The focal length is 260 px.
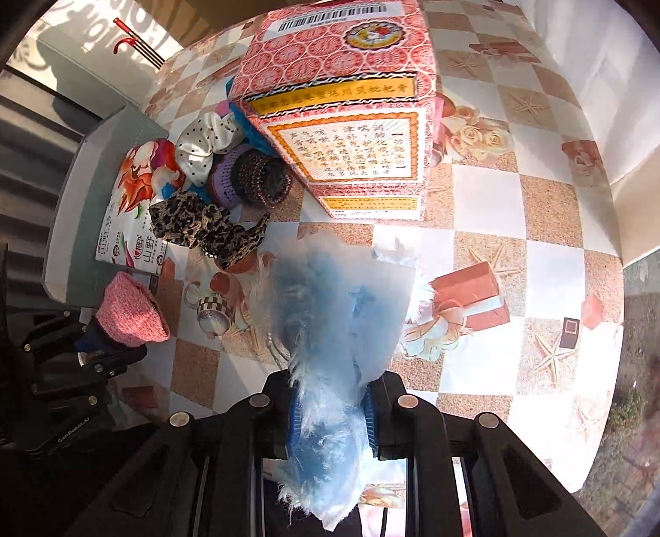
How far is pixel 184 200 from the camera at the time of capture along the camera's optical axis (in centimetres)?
18.6

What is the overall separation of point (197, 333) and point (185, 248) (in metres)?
0.092

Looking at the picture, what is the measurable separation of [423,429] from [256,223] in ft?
0.704

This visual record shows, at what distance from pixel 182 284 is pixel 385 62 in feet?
0.868

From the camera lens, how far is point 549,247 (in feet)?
0.524

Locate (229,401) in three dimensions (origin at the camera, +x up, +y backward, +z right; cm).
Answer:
(-11.9, -20.7, -9.2)

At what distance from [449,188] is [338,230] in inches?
3.81

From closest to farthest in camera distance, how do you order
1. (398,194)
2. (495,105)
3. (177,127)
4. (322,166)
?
(322,166)
(398,194)
(495,105)
(177,127)

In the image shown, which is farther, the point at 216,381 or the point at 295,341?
the point at 216,381

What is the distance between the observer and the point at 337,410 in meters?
0.091

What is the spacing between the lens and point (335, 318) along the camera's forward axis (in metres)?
0.095

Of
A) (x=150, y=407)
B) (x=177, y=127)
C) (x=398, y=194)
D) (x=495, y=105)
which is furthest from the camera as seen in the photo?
(x=177, y=127)

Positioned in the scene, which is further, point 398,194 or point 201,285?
point 201,285

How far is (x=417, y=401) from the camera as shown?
7.5cm

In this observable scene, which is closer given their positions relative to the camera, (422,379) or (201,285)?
(422,379)

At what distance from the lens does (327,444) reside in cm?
8.9

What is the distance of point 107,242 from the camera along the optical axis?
21.3cm

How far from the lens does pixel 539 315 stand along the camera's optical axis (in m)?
0.154

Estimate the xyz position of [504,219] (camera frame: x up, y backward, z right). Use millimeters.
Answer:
(40, -175, 137)

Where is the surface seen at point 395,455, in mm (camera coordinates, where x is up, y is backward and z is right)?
(-54, -62, 19)

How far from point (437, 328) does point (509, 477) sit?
14.0 cm

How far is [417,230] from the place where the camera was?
0.637 feet

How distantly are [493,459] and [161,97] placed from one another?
2.023ft
